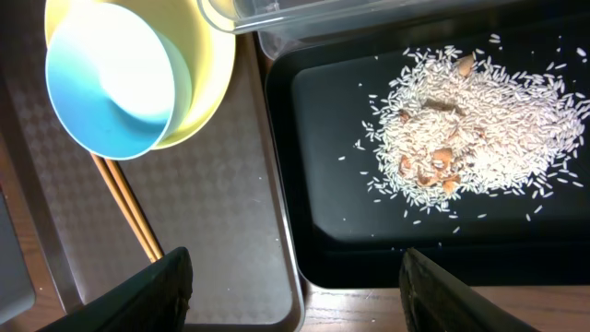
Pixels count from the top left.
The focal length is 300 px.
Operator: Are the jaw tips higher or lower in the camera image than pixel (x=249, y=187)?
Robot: lower
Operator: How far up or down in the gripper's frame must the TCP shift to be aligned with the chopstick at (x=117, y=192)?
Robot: down 86 millimetres
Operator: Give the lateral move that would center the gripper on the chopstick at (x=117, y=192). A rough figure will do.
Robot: left 187 millimetres
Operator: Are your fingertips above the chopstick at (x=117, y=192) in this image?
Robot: no
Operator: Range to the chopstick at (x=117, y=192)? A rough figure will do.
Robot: 315 millimetres
